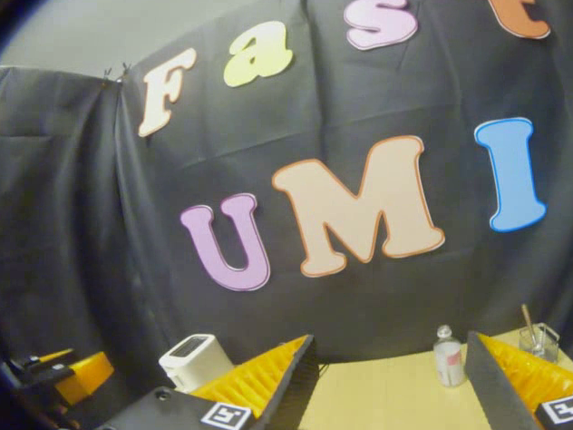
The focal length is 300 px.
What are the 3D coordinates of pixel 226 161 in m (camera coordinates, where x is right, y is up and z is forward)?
(-0.172, 0.160, 0.778)

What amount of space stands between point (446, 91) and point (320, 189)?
1.335 feet

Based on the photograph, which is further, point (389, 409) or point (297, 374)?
point (389, 409)

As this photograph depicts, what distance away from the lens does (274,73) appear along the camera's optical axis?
27.86 inches

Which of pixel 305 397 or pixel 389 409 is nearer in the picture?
pixel 305 397

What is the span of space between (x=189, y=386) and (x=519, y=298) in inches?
38.19

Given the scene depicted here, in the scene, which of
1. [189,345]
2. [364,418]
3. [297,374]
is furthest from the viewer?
[189,345]

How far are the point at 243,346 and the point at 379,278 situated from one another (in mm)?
522

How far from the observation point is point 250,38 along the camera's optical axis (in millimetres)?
731

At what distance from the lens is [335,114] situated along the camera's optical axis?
2.145ft

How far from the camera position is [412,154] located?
0.60 m

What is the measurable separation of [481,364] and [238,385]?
0.350ft

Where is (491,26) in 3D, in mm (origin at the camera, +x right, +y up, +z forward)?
(472, 593, 470)

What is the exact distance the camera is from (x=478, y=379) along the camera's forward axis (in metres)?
0.09

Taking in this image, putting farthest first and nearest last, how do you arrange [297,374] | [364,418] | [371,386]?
[371,386]
[364,418]
[297,374]

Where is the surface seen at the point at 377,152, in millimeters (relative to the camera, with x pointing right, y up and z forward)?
(202, 163, 628)

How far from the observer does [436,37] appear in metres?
0.53

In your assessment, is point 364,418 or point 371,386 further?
point 371,386

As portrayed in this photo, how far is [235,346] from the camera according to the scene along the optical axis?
34.14 inches

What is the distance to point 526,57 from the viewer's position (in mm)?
453

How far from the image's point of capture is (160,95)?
2.836 ft

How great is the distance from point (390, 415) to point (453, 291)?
1.273ft

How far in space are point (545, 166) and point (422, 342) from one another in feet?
2.08
